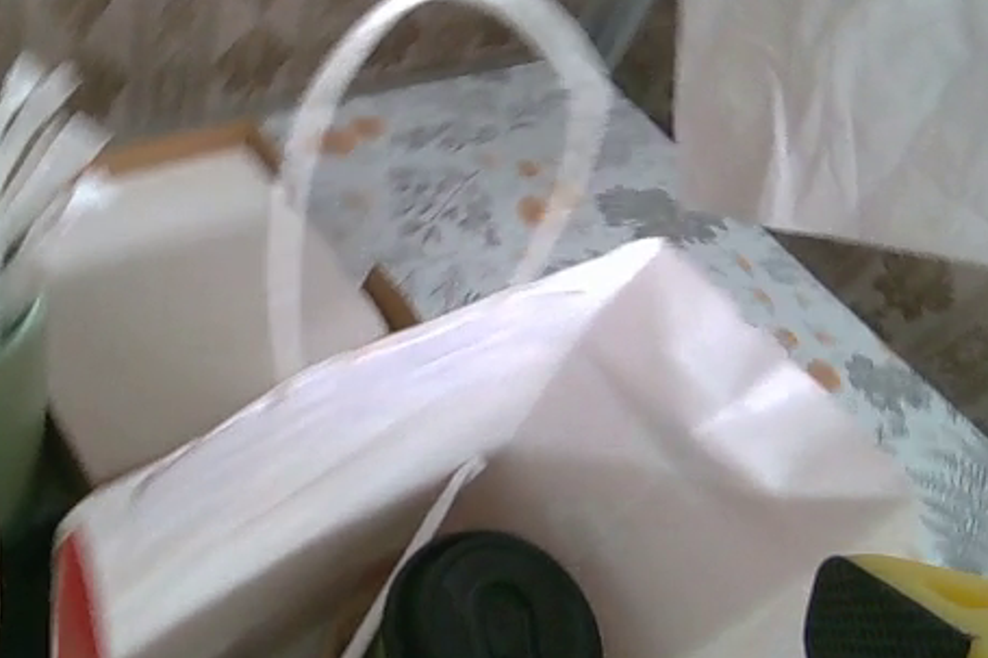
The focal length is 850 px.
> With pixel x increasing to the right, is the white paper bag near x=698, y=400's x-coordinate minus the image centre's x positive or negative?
Positive.
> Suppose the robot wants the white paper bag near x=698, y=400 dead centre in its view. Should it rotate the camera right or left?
Right.
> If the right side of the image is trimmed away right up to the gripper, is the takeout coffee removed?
Yes.
